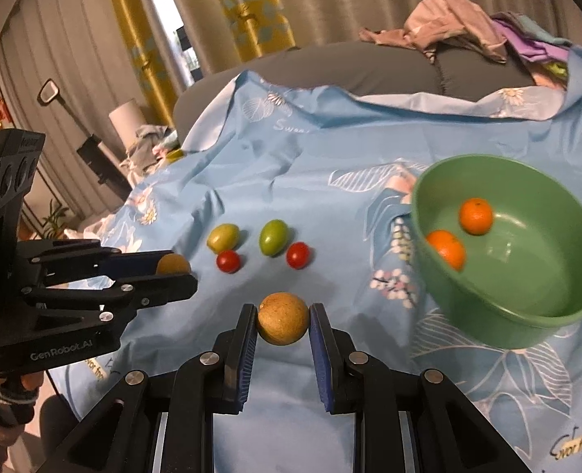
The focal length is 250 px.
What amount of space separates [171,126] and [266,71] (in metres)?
0.806

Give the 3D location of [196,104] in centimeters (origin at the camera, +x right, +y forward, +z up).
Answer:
(-27.9, 64.5, 39.8)

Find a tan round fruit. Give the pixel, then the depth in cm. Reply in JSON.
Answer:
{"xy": [282, 324], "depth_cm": 10.4}

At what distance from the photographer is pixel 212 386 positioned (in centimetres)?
6.7

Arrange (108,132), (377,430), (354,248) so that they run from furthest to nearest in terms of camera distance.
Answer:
(108,132) > (354,248) > (377,430)

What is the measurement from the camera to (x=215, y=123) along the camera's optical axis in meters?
0.631

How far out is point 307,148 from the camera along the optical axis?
18.85 inches

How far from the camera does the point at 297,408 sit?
0.459 feet

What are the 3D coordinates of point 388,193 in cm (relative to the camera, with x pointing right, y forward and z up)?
(11.2, 27.1, 5.0)

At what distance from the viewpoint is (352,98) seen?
0.493 metres

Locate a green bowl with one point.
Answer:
(531, 317)

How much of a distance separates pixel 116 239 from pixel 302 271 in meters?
0.408

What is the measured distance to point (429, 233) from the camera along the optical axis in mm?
232

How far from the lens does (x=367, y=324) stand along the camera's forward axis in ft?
0.610

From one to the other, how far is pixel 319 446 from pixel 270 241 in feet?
0.691

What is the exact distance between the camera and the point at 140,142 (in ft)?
2.273

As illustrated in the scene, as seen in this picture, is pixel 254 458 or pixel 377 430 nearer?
pixel 377 430

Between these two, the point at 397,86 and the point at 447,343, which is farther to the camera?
the point at 397,86

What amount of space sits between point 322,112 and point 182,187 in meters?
0.346
